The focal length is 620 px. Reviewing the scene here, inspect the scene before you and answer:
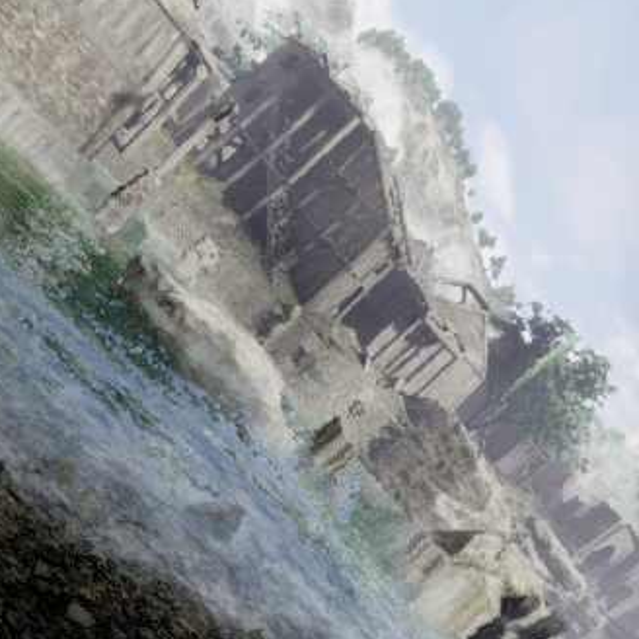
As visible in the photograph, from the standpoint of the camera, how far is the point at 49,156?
65.9 ft

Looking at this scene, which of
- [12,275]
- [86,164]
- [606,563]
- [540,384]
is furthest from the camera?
[606,563]

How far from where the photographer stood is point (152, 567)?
680 centimetres

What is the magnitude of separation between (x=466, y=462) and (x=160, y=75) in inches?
1070

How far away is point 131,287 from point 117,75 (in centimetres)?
972

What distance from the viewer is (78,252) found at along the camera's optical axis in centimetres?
1765

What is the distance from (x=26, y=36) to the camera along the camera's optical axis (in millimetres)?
21281

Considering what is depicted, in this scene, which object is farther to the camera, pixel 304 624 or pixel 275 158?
pixel 275 158

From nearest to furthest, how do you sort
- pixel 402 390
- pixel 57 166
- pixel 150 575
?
1. pixel 150 575
2. pixel 57 166
3. pixel 402 390

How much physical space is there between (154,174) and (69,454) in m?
15.6

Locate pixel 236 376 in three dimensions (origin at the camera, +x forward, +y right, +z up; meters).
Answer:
(16.45, -2.17, -1.58)

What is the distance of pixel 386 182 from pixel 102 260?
830 inches

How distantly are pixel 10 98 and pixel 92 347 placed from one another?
9856 mm

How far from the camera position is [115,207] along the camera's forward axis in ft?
69.8

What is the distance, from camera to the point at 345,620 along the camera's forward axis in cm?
1155

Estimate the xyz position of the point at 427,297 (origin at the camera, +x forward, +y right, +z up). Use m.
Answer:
(43.34, 7.43, 1.29)

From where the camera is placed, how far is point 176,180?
31909 mm

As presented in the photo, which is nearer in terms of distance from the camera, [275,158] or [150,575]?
[150,575]

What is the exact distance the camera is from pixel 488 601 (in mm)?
18833

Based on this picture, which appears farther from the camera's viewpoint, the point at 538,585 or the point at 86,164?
the point at 86,164

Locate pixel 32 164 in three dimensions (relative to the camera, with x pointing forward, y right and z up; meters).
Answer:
(20.00, -8.62, 4.48)

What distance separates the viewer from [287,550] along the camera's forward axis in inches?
492

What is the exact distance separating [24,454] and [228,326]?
37.5 ft
